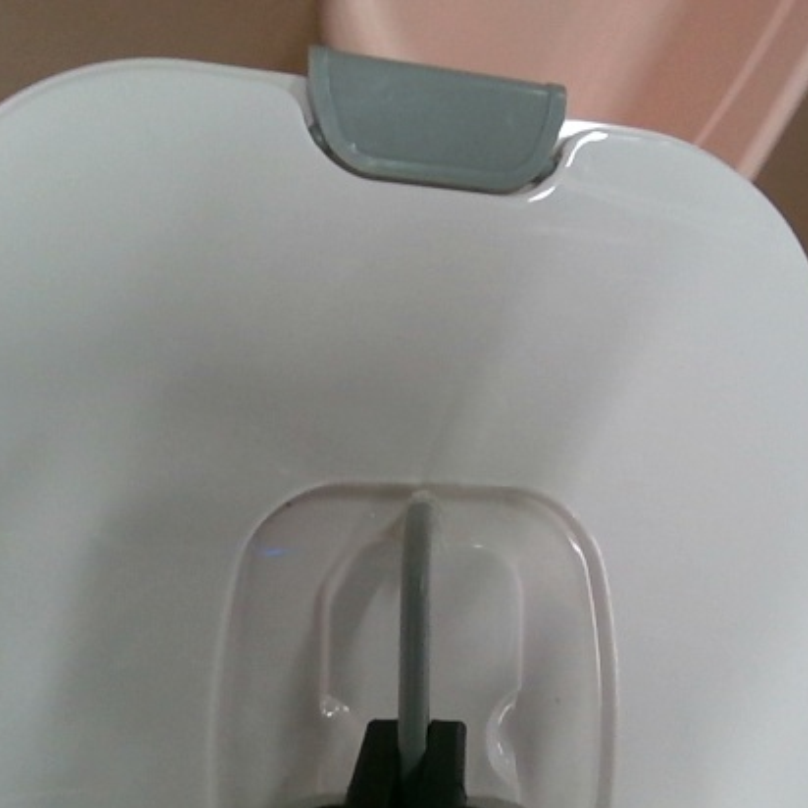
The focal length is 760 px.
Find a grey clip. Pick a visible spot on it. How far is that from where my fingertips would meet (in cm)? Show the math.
Where the fingertips would meet: pixel (413, 766), depth ~ 16.4 cm
Grey clip: pixel (401, 122), depth ~ 16.7 cm
Ahead = object depth - fingertip depth = 16.7 - 16.4 = 0.3 cm
Right of the fingertips ~ -0.3 cm
Down from the fingertips ~ -14.1 cm
Straight-line distance = sqrt(ahead**2 + right**2 + down**2) = sqrt(0.3**2 + (-0.3)**2 + (-14.1)**2) = 14.1 cm
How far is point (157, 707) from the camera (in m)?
0.175
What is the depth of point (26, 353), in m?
0.158
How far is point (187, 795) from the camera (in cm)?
17.7
